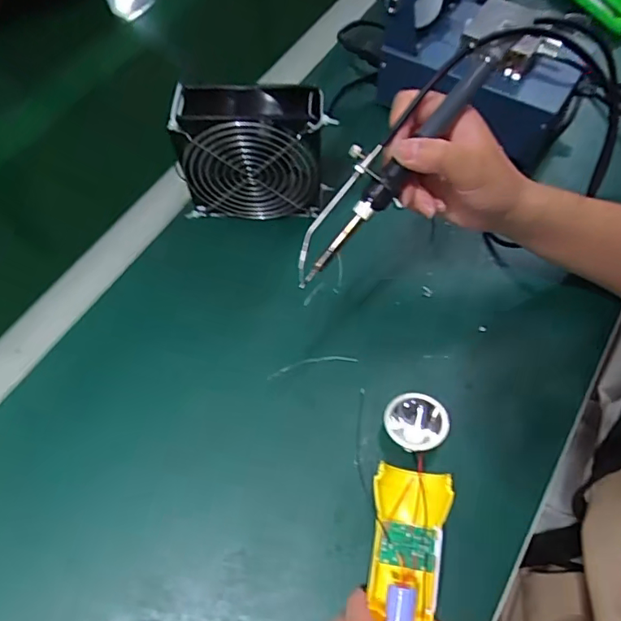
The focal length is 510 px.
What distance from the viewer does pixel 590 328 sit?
439mm

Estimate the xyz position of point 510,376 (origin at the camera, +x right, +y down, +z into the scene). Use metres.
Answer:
(0.166, 0.055, 0.426)

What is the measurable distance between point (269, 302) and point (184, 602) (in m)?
0.233

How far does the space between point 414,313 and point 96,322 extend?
0.275 m

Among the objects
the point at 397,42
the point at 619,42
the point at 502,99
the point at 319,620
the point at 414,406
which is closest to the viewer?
the point at 319,620

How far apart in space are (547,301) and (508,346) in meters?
0.060

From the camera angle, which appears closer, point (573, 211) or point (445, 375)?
point (573, 211)

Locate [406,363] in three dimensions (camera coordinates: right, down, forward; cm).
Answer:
(7.9, 4.4, 42.1)

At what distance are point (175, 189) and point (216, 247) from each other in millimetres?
82

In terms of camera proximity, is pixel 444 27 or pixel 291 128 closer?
pixel 291 128

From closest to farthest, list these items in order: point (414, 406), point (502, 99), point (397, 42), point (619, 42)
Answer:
1. point (414, 406)
2. point (502, 99)
3. point (397, 42)
4. point (619, 42)

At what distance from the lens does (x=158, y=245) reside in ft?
1.531

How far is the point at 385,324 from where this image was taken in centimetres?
43.9

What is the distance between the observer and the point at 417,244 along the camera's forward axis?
1.537 feet

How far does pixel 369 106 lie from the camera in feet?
1.800

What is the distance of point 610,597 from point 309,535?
0.194 metres

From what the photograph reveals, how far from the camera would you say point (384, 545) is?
33.7cm

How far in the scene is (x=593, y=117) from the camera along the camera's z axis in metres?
0.510

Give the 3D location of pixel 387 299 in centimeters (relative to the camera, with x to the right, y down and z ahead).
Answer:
(6.8, -1.0, 45.2)

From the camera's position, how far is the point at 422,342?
0.430m

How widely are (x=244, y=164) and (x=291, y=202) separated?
60 mm

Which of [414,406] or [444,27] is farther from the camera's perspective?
[444,27]

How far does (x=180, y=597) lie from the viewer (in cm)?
35.2
